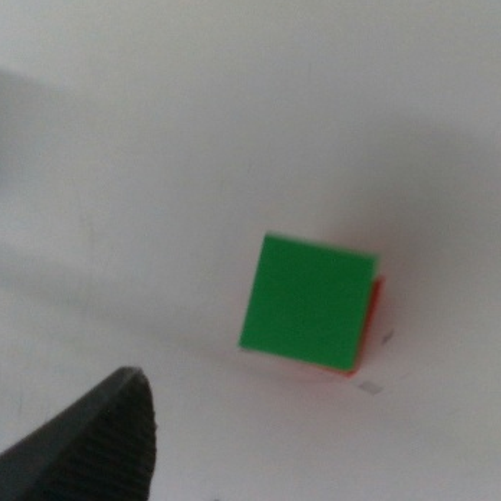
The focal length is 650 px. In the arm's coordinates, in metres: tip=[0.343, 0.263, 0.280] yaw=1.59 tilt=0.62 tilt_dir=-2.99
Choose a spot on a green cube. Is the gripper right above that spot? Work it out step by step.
Green cube: pixel (305, 300)
Going straight down, the gripper lands at: (371, 422)
Offset right in the picture: about -0.023 m
Offset up in the picture: about 0.046 m
Picture right, in the arm's axes = (cos(yaw), sin(yaw)) = (cos(1.59), sin(1.59)) = (-0.019, 1.000)
Picture up, in the arm's axes = (-sin(yaw), cos(yaw)) = (-1.000, -0.019)
Move = offset right * picture right + offset up * picture up = -0.023 * (-0.019, 1.000) + 0.046 * (-1.000, -0.019) = (-0.046, -0.024) m
New position = tip + move = (0.343, 0.263) + (-0.046, -0.024) = (0.297, 0.239) m
Distance to move = sqrt((-0.046)^2 + (-0.024)^2) = 0.052 m
Lined up (within 0.02 m)? 0.052 >= 0.02, so no
